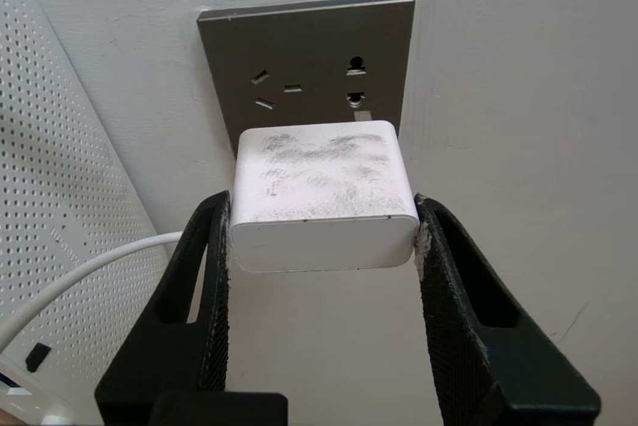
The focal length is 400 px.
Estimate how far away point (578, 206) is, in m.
0.23
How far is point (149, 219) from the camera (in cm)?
24.6
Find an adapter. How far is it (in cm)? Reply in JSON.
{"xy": [324, 194], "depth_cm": 12.8}
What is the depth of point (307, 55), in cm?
15.4
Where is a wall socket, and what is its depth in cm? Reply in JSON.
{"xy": [312, 66], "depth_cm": 15.8}
